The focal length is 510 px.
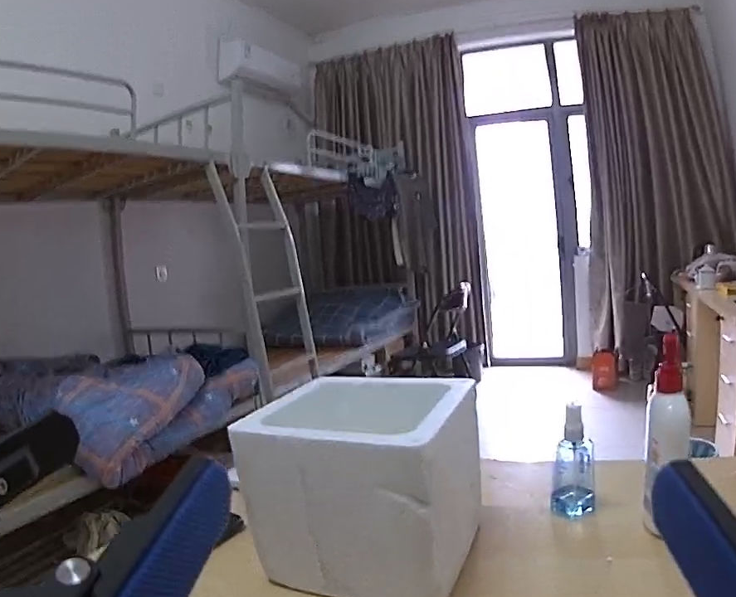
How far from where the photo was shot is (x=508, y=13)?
3547mm

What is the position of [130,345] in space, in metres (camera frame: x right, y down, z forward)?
(-1.351, 0.250, 2.653)

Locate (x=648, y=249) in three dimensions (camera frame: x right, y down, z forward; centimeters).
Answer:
(197.9, -36.3, 322.1)

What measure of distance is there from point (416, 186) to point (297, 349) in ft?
5.225

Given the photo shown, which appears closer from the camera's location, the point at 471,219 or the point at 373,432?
the point at 373,432

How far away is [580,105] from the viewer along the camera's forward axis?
11.539ft

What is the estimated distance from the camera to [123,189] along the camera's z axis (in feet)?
7.753

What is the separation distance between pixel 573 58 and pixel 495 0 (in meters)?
0.810

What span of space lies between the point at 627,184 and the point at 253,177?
2544mm

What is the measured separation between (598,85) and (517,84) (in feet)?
2.285

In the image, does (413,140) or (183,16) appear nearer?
(183,16)

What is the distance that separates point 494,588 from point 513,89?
4.029 m

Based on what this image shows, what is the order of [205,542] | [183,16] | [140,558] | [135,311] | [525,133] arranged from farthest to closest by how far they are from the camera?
[525,133]
[183,16]
[135,311]
[205,542]
[140,558]

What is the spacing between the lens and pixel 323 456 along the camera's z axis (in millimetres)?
372

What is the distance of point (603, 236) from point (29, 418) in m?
3.610

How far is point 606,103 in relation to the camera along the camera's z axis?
3263mm

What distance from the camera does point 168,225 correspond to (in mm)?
3007

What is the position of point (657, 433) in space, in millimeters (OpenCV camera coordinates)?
(261, 124, 399)

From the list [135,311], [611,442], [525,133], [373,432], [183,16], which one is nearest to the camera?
[373,432]

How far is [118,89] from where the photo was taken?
8.422 feet

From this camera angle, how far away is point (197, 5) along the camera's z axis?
3096 mm

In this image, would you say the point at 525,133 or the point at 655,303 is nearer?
the point at 655,303

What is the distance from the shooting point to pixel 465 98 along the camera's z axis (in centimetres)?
383.5
